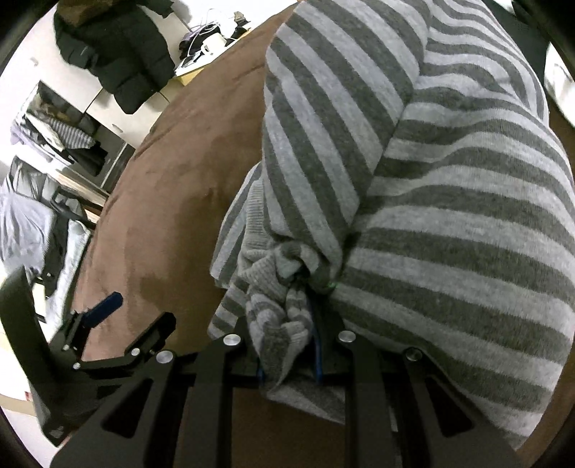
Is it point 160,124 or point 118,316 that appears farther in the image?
point 160,124

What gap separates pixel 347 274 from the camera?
0.108 meters

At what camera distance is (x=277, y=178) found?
0.361ft

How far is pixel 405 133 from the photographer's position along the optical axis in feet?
0.326

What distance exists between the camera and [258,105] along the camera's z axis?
265 mm

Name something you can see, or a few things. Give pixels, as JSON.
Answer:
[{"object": "striped sweater", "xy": [413, 179]}]

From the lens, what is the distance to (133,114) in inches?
37.29

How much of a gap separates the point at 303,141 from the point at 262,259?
62 millimetres

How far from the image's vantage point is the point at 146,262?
24.6 centimetres

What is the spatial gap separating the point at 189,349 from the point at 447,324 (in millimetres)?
217

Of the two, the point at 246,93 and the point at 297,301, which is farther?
the point at 246,93

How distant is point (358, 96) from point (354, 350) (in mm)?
117

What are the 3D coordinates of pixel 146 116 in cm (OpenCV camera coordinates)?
(-87.6, -77.6, 101.7)

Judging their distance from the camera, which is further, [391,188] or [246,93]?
[246,93]

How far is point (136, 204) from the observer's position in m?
0.297

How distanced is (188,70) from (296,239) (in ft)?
4.162

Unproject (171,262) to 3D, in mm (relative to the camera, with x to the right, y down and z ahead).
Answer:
(-131, 24, 229)

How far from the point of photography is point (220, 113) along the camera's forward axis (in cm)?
29.2
